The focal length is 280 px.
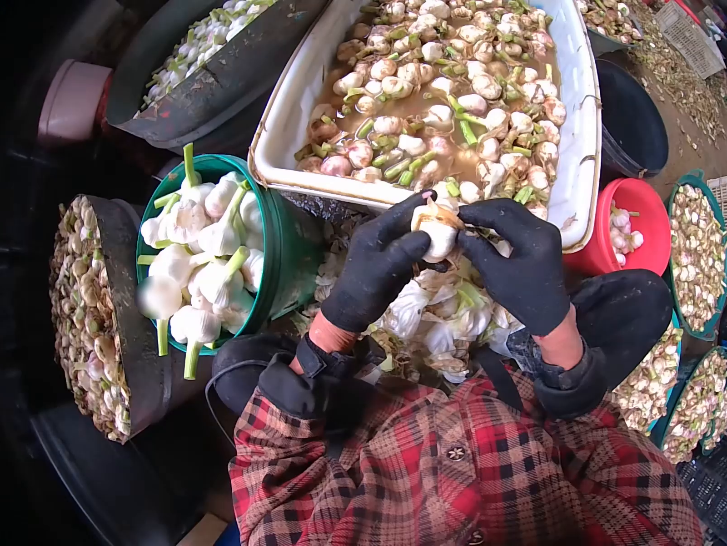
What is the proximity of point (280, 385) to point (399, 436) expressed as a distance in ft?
0.42

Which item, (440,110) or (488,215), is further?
(440,110)

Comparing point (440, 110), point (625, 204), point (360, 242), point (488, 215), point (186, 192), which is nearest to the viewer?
point (488, 215)

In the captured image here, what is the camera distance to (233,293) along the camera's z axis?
350 mm

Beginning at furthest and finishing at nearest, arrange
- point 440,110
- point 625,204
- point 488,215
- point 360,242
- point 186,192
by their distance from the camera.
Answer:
point 625,204, point 440,110, point 186,192, point 360,242, point 488,215

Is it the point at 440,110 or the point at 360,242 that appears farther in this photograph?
the point at 440,110

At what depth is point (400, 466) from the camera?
21.7cm

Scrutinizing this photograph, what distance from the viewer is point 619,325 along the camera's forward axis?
0.24 m

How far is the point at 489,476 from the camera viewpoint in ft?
0.53

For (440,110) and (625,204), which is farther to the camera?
(625,204)

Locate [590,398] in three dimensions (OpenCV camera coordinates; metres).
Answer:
(0.223, 0.128, 0.191)

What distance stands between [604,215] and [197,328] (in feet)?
2.37

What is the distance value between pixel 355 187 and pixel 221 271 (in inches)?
7.85

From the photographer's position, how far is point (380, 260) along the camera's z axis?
22.3 cm

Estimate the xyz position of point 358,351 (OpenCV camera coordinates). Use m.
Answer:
(-0.007, 0.088, 0.306)

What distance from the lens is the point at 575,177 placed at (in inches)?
12.06

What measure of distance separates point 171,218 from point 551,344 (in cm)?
45.8

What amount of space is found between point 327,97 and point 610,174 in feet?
2.00

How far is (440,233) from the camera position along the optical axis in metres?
0.23

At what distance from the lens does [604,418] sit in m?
0.17

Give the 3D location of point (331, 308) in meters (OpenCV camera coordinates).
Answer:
(-0.029, 0.032, 0.253)

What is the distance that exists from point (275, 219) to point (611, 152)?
0.60 meters

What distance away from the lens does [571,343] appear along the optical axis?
0.19 m
